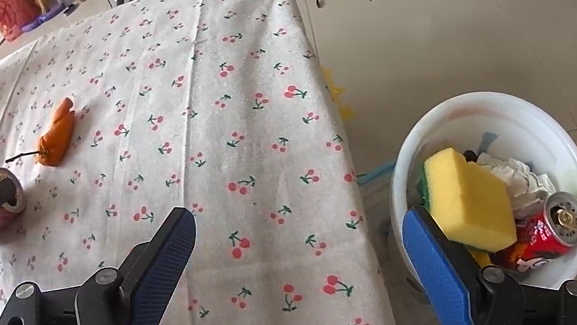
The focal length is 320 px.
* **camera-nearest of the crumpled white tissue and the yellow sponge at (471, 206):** yellow sponge
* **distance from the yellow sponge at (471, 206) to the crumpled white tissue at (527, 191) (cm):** 10.3
